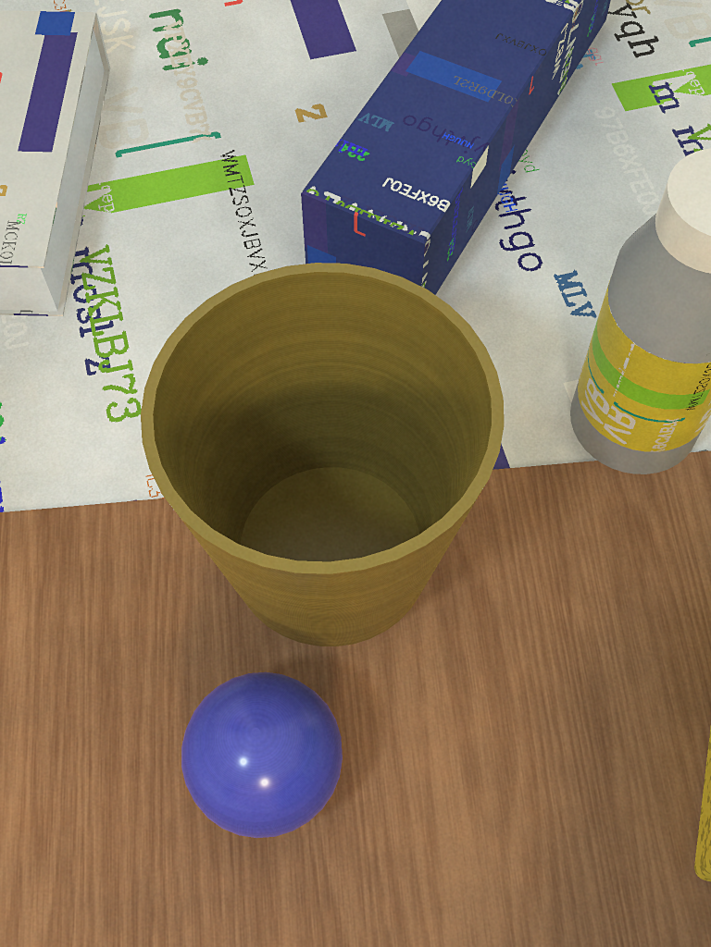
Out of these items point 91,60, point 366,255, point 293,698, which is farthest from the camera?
point 91,60

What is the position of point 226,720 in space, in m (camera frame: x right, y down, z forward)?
(-0.033, 0.063, 0.284)

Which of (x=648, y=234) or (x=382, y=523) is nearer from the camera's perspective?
(x=648, y=234)

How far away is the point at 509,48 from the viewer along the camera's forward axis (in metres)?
0.396

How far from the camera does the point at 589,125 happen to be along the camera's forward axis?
43.7 centimetres

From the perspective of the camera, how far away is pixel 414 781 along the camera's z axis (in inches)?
12.51

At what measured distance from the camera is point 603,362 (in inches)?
13.00

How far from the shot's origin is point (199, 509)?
0.302 metres

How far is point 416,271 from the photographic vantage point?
37.0 cm

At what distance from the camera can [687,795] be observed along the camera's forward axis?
0.316m

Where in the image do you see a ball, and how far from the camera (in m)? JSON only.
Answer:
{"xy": [261, 755], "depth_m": 0.279}

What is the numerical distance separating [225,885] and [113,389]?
166mm

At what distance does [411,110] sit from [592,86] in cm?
10.4

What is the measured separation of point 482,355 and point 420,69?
0.156 meters

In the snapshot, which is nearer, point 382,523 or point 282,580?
point 282,580

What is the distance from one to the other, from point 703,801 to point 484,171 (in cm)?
21.5

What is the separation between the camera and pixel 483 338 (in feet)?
1.281

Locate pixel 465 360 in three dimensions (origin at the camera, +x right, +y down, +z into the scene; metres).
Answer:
(0.028, -0.029, 0.288)
